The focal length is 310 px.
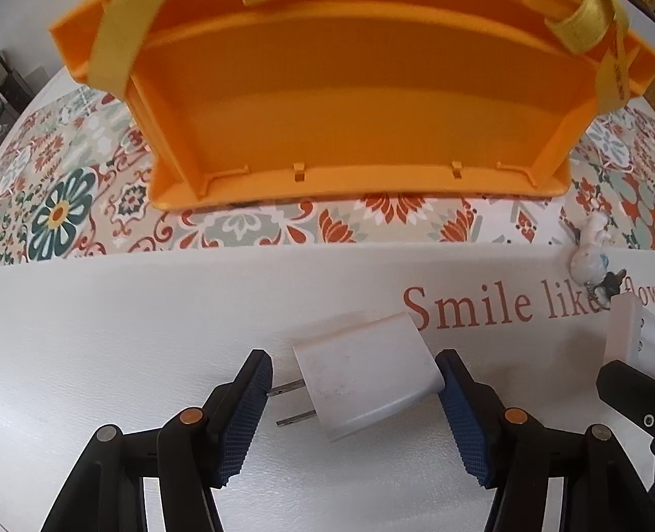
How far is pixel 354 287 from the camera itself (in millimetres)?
164

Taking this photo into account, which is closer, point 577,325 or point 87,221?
point 577,325

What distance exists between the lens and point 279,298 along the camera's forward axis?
6.41 inches

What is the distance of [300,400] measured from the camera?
0.141 metres

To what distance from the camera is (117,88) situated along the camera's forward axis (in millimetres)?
95

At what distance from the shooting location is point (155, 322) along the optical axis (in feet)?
0.518

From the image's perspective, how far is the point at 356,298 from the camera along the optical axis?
16.2cm

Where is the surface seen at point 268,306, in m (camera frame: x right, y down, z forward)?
(-0.031, 0.021, 0.161)

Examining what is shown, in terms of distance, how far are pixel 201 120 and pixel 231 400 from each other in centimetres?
12.7

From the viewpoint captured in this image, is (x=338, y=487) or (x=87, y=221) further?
(x=87, y=221)

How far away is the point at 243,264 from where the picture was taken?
0.562ft

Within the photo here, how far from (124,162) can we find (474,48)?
0.259m

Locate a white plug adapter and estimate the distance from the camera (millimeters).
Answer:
(371, 378), 100 millimeters

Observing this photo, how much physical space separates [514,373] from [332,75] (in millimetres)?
175

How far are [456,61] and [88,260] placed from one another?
25.1 centimetres

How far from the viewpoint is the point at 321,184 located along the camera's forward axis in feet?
0.569

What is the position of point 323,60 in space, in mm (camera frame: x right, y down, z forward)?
(-4, -86, 111)

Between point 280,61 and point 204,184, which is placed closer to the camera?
point 280,61

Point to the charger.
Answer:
(631, 337)
